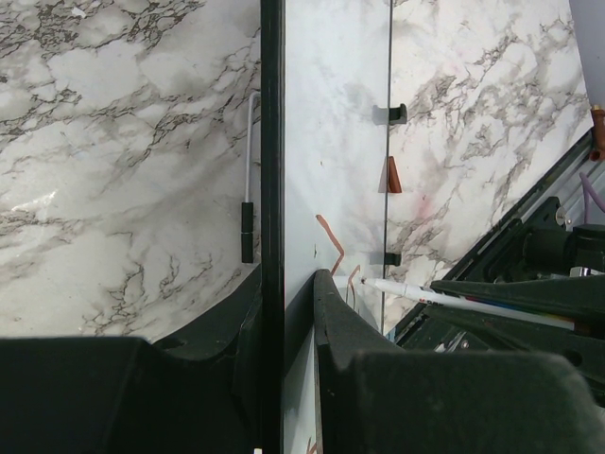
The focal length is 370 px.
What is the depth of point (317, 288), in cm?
11.8
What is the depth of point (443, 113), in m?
0.445
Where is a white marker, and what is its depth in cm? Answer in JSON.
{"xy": [412, 292], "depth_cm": 23.8}
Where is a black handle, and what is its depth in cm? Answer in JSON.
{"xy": [247, 205], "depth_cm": 32.4}
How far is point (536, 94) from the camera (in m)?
0.539
